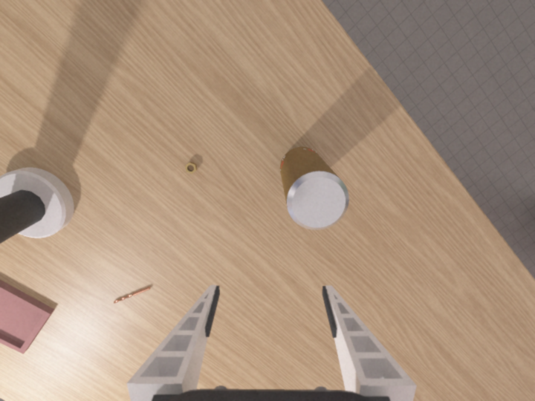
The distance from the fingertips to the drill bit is 332 mm.
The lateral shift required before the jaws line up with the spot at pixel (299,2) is 30 mm right.
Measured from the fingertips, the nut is 237 mm away.
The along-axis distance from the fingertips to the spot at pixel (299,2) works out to 223 mm.
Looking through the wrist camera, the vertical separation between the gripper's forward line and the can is 34 mm up.
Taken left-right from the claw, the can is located 34 mm right.
